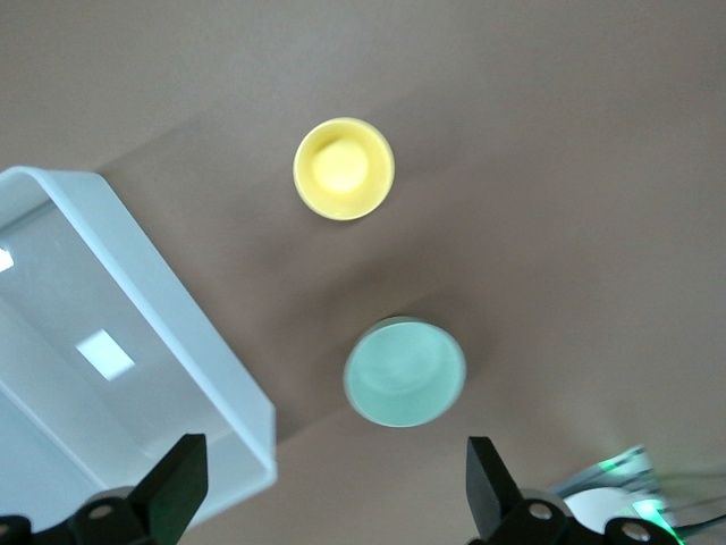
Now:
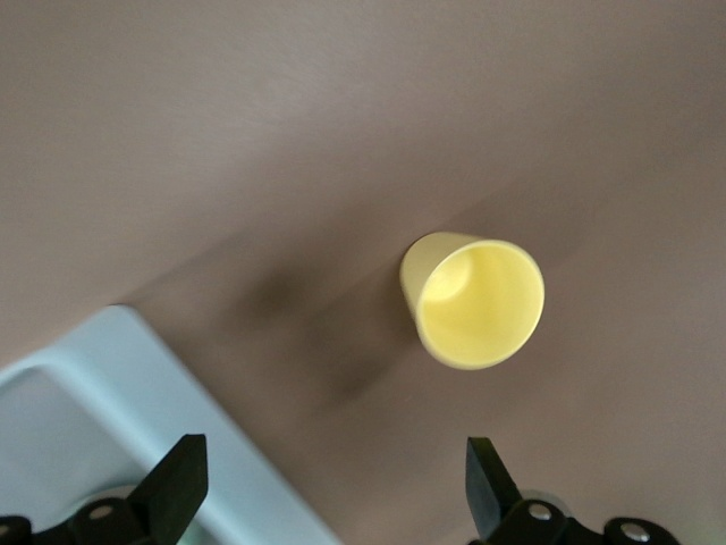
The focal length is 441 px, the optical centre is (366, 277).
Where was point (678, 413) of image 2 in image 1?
[560, 314]
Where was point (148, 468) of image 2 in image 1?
[111, 305]
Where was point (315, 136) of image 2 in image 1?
[242, 46]
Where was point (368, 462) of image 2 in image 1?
[287, 325]
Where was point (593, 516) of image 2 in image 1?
[487, 402]
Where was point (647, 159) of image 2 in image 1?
[515, 81]
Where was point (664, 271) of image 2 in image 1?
[537, 181]
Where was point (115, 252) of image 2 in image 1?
[91, 127]
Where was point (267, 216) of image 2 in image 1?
[205, 107]
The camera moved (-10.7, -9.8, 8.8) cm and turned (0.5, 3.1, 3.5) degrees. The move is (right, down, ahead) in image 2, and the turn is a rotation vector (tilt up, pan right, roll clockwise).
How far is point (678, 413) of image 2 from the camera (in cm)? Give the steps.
Same point in image 1: (560, 314)
Lens distortion: small
With the camera's turn undone = (560, 314) rotated by (-0.5, -3.1, -3.5) degrees = (534, 306)
Parallax in x = 534 - 678 = -144 px
Pixels from centre = 534 - 366 = 168 px
Depth = (focal length × move right - pixels from centre × move ahead) / parallax = (441 × (-10.7) - 168 × 8.8) / (-144) = (-4718.7 - 1478.4) / (-144) = -6197.1 / (-144) = 43.0 cm
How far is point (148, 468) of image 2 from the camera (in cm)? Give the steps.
Same point in image 1: (111, 305)
Lens distortion: small
With the camera's turn undone = (111, 305) rotated by (-0.5, -3.1, -3.5) degrees = (80, 327)
Parallax in y = 327 - 468 = -141 px
Pixels from centre = 327 - 277 = 50 px
Depth = (focal length × move down - pixels from centre × move ahead) / parallax = (441 × (-9.8) - 50 × 8.8) / (-141) = (-4321.8 - 440) / (-141) = -4761.8 / (-141) = 33.8 cm
